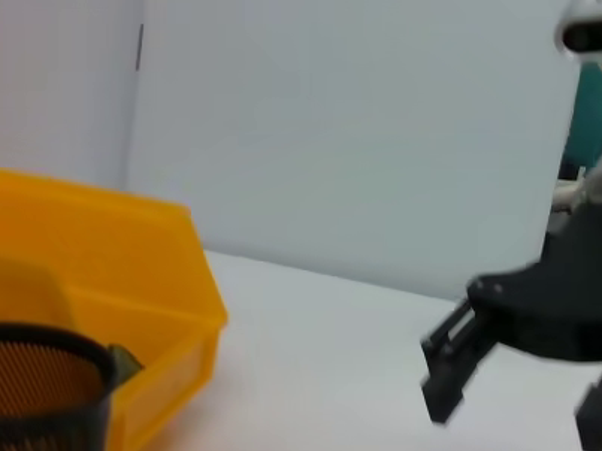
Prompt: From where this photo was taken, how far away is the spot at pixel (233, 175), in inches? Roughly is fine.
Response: 34 inches

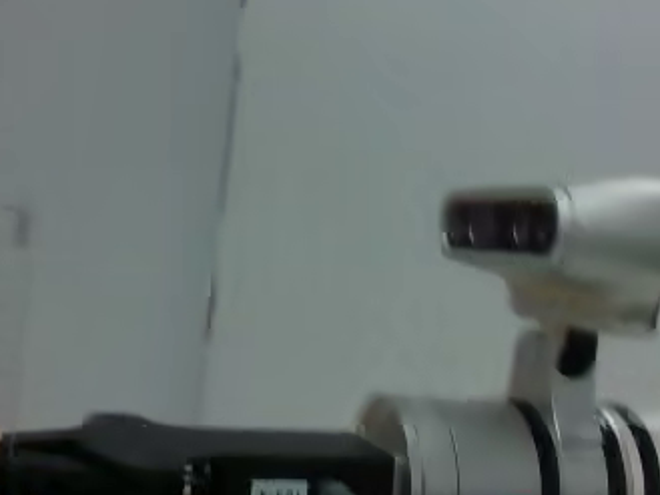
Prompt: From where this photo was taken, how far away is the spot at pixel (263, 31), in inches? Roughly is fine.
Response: 36 inches

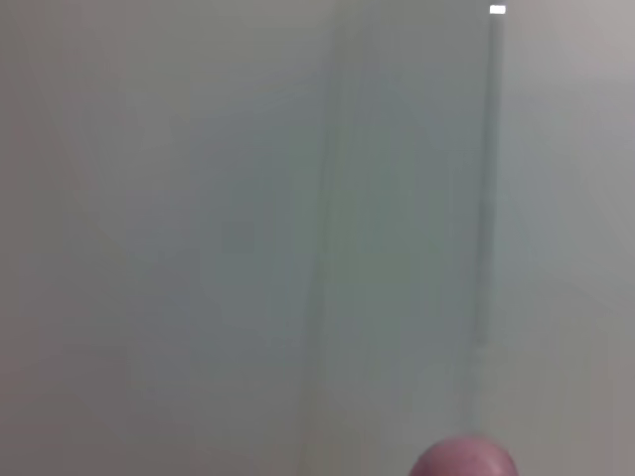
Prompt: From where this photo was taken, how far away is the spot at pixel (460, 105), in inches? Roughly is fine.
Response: 29 inches

